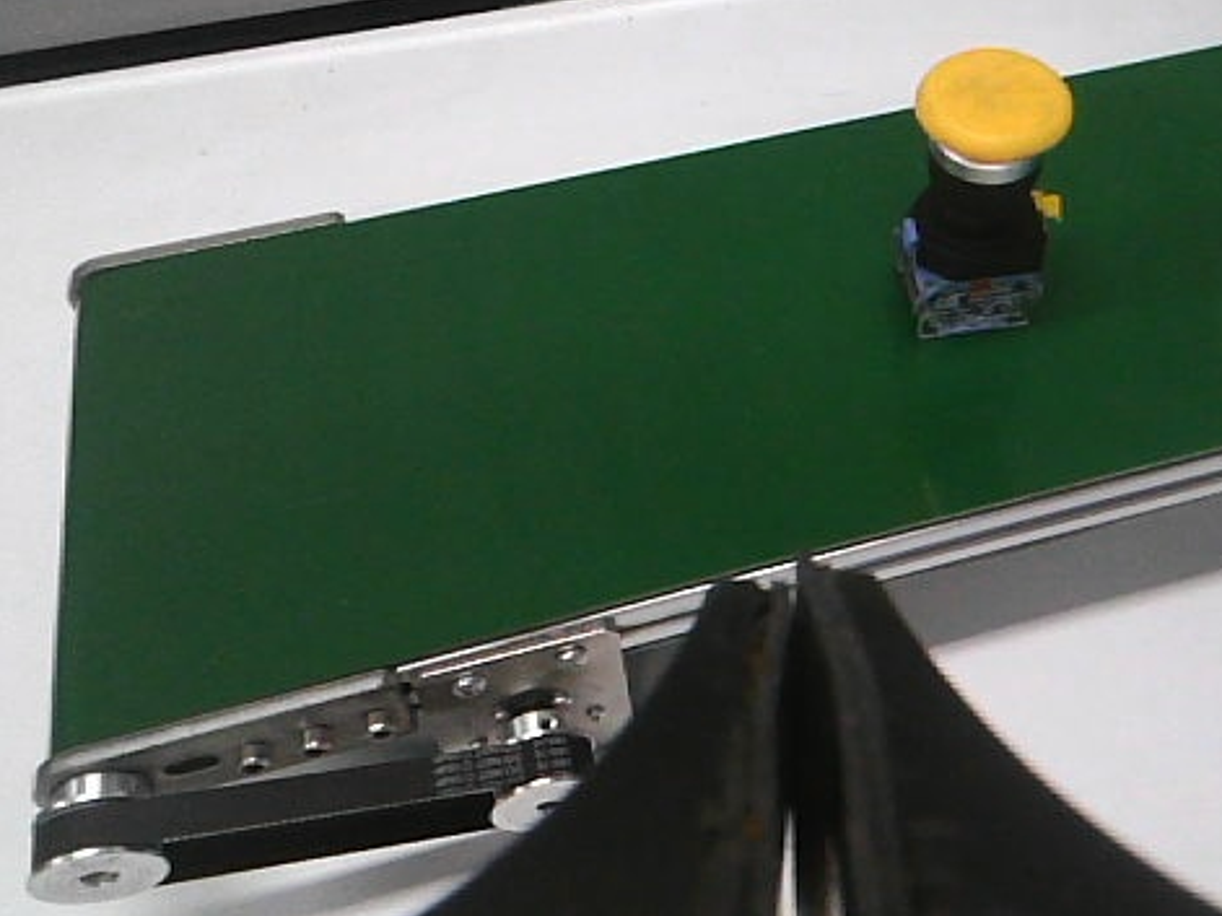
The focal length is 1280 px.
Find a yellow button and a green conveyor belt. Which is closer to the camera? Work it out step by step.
Yellow button: at (994, 102), depth: about 30.4 cm
Green conveyor belt: at (406, 437), depth: about 34.1 cm
Depths: 30.4 < 34.1
Closer to the camera: yellow button
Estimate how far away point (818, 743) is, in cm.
9.8
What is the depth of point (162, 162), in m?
0.502
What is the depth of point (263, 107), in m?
0.521
